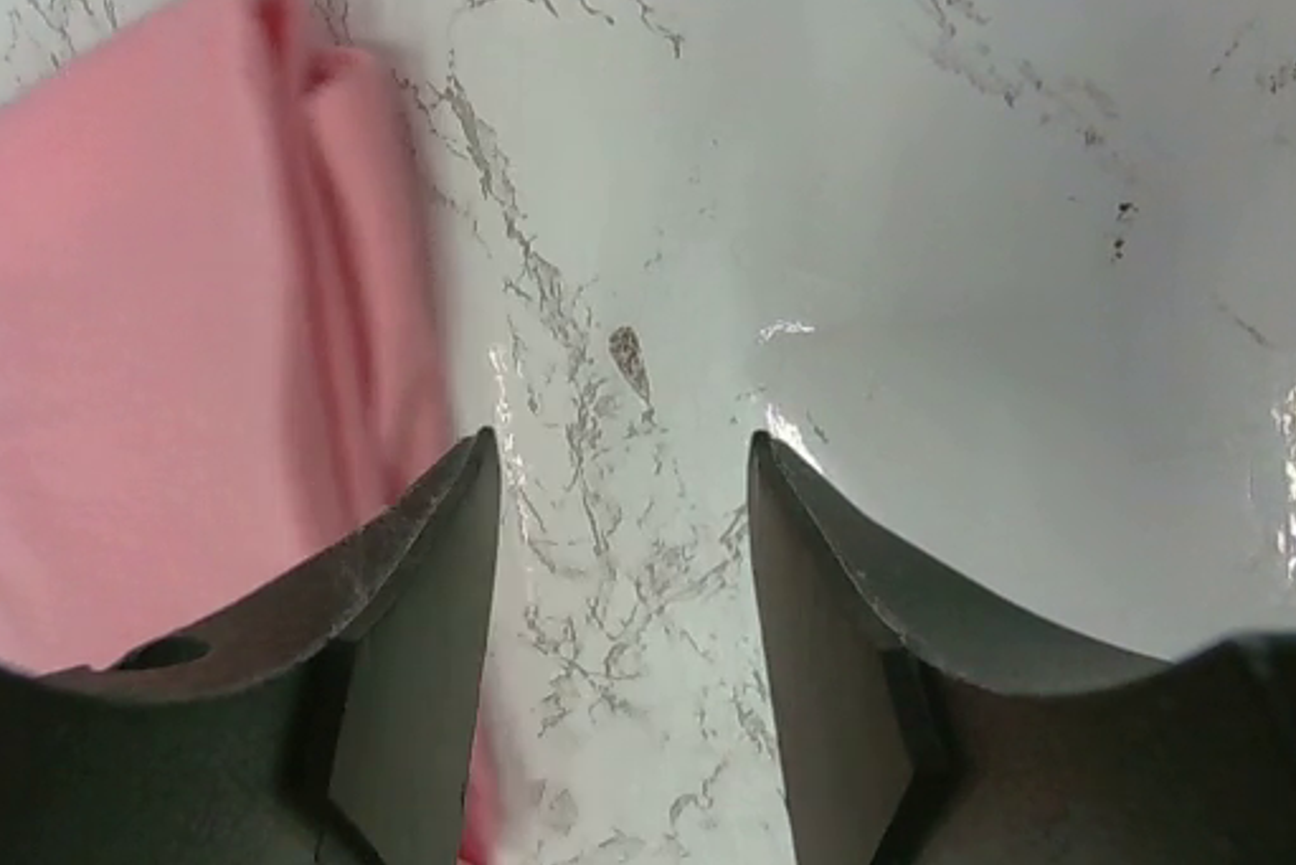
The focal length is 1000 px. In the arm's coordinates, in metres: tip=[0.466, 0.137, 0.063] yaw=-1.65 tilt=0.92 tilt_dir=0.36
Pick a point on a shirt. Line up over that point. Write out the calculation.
Shirt: at (133, 348)
Spot straight below the gripper: (744, 417)
Offset right in the image ~ -0.168 m
Offset up in the image ~ 0.009 m
Image right, in the arm's axes = (cos(yaw), sin(yaw)) = (cos(-1.65), sin(-1.65)) = (-0.079, -0.997)
Image up, in the arm's axes = (-sin(yaw), cos(yaw)) = (0.997, -0.079)
Move = offset right * image right + offset up * image up = -0.168 * (-0.079, -0.997) + 0.009 * (0.997, -0.079) = (0.022, 0.167) m
Goal = tip + move = (0.466, 0.137) + (0.022, 0.167) = (0.488, 0.304) m
Length of the move = sqrt(0.022**2 + 0.167**2) = 0.168 m
Lined up already (within 0.02 m)? 0.168 >= 0.02, so no
